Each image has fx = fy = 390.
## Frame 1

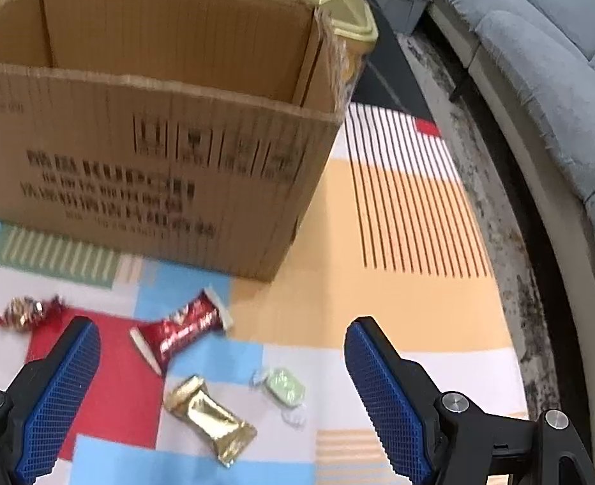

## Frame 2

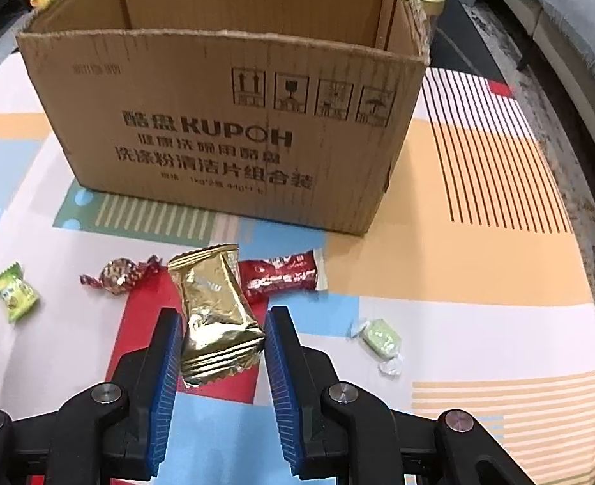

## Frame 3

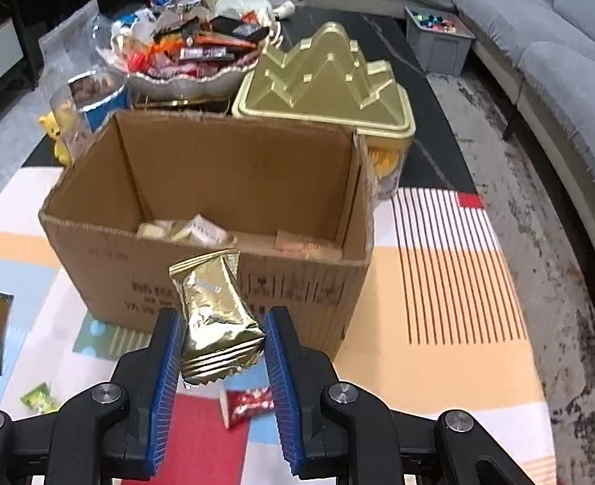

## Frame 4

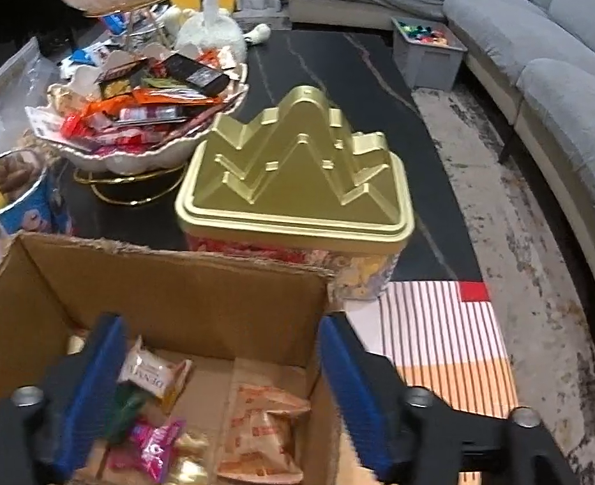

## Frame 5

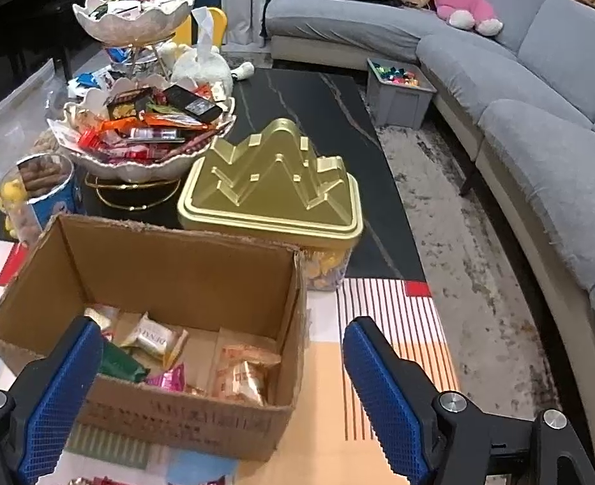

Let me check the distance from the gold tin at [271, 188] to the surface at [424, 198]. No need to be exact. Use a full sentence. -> Measured point to point, the gold tin at [271, 188] and the surface at [424, 198] are 106 centimeters apart.
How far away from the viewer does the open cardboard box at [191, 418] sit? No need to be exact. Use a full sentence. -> The distance from the camera to the open cardboard box at [191, 418] comes out to 25 centimeters.
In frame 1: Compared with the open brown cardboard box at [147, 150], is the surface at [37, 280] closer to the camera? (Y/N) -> N
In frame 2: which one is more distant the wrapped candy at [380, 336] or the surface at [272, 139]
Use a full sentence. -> Given the wrapped candy at [380, 336] and the surface at [272, 139], the farther one from the lens is the wrapped candy at [380, 336].
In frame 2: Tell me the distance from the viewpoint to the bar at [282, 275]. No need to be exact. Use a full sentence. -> Along the camera's viewing axis, the bar at [282, 275] is 25 centimeters out.
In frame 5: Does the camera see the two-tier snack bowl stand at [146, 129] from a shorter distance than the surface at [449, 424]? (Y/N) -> N
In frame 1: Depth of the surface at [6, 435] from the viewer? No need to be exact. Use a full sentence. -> The z-distance from the camera to the surface at [6, 435] is 6 centimeters.
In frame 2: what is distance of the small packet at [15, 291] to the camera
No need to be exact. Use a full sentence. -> Along the camera's viewing axis, the small packet at [15, 291] is 23 centimeters out.
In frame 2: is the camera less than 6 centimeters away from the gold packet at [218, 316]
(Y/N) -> N
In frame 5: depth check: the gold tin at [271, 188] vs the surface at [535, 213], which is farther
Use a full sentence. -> Comparing the gold tin at [271, 188] with the surface at [535, 213], the object at greater depth is the surface at [535, 213].
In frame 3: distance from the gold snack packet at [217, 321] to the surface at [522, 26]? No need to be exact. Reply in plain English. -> Straight-line distance, the gold snack packet at [217, 321] to the surface at [522, 26]: 147 centimeters.
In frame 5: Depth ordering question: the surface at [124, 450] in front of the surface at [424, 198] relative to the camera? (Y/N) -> Y
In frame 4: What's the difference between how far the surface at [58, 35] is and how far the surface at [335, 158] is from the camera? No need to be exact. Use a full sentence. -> From the camera, the surface at [58, 35] is more distant than the surface at [335, 158] by 147 centimeters.
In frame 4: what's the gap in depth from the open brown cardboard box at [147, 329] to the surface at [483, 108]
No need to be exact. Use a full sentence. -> Along the viewing axis, the surface at [483, 108] lies beyond the open brown cardboard box at [147, 329] by 114 centimeters.
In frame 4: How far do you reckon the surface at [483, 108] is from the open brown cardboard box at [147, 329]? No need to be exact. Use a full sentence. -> The segment joining the surface at [483, 108] and the open brown cardboard box at [147, 329] has a length of 159 centimeters.
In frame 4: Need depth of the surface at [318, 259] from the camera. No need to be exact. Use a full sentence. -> The distance from the camera to the surface at [318, 259] comes out to 35 centimeters.
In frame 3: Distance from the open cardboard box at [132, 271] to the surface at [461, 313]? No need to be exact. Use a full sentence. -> The actual distance between the surface at [461, 313] and the open cardboard box at [132, 271] is close to 32 centimeters.
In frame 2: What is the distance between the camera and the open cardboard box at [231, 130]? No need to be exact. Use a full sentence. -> The camera sees the open cardboard box at [231, 130] at a depth of 21 centimeters.
